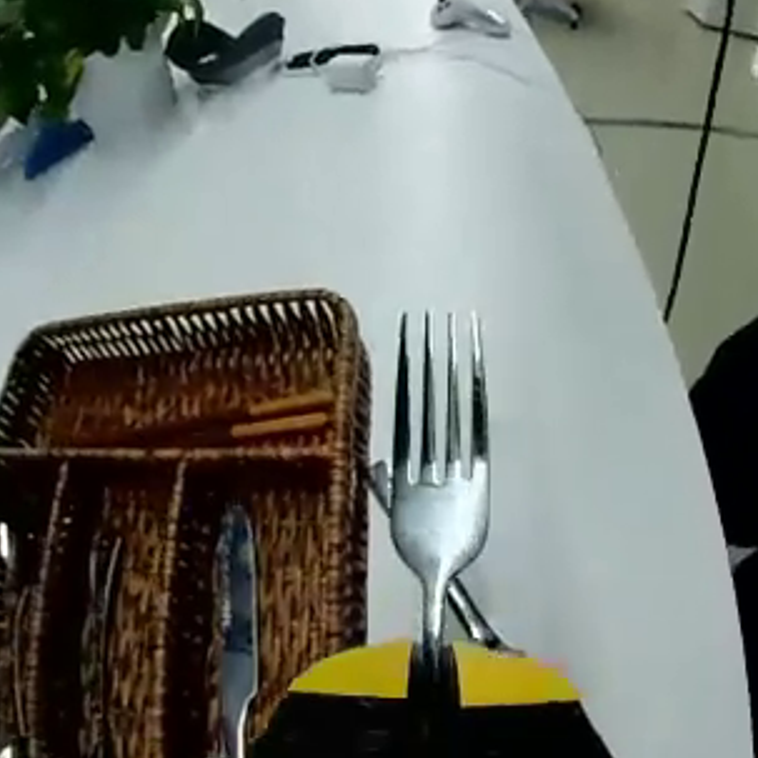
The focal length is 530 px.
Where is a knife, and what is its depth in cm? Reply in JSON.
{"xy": [238, 549], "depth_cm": 25.3}
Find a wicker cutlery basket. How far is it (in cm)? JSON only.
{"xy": [83, 651], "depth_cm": 22.4}
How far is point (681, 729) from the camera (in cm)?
20.2
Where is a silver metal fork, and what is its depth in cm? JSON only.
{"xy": [444, 499], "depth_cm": 13.5}
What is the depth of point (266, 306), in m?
0.293
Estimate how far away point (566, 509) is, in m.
0.268
